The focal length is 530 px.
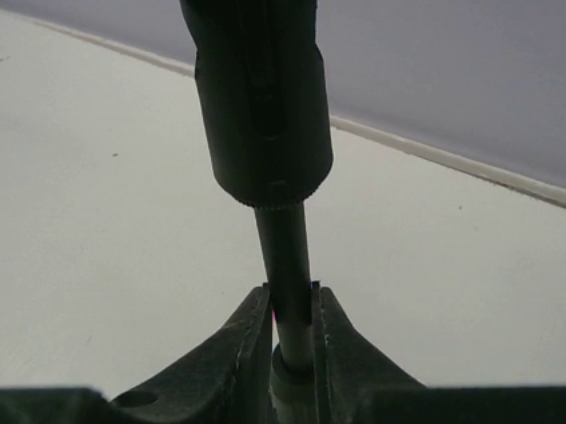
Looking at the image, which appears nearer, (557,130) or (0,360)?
(0,360)

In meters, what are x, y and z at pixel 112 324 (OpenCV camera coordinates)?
(-0.116, 0.077, 0.362)

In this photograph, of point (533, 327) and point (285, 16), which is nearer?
point (285, 16)

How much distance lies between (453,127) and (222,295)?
23.6cm

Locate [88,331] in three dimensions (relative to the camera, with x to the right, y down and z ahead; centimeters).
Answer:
(-13.2, 8.1, 36.1)

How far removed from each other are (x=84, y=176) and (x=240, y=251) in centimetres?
17.0

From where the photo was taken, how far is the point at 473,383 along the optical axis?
308 millimetres

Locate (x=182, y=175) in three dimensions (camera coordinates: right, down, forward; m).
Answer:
(-0.085, -0.031, 0.455)

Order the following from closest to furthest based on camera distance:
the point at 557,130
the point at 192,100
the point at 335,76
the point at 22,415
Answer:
the point at 22,415 < the point at 557,130 < the point at 335,76 < the point at 192,100

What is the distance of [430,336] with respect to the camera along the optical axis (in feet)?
1.088

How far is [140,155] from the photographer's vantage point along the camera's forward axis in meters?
0.477

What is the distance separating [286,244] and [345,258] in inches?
10.41

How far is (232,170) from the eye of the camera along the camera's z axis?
100 millimetres

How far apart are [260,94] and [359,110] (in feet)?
1.322

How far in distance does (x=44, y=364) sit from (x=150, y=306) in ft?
0.248

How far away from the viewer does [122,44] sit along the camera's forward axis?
0.608 metres

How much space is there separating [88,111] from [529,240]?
420 millimetres

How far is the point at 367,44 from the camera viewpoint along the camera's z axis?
0.431 m

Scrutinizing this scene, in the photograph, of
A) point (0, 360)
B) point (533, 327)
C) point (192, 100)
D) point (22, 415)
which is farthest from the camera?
point (192, 100)

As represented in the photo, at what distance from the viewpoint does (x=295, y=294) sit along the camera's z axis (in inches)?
5.21

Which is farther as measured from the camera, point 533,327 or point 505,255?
point 505,255

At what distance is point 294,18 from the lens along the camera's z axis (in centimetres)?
8.9

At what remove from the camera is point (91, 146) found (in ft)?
1.616
